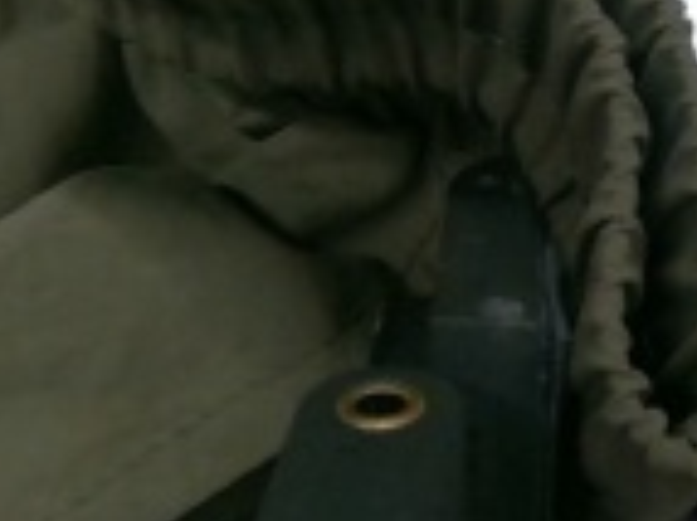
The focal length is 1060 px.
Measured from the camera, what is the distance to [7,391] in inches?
4.17

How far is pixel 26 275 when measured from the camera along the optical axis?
0.110 metres

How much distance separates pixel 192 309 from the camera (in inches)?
4.52

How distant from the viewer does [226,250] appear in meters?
0.120

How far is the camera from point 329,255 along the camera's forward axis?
0.125 m

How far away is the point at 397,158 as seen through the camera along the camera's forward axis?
0.113m

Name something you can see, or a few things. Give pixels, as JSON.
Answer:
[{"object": "gathered elastic waistband", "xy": [631, 255]}]

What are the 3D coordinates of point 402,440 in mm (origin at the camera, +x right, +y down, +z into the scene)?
(4, 11, 67)

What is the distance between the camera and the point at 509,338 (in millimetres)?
73

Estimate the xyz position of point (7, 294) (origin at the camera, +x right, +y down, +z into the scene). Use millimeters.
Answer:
(-32, 3, 108)

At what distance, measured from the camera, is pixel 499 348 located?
7.4cm

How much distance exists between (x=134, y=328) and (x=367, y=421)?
48mm
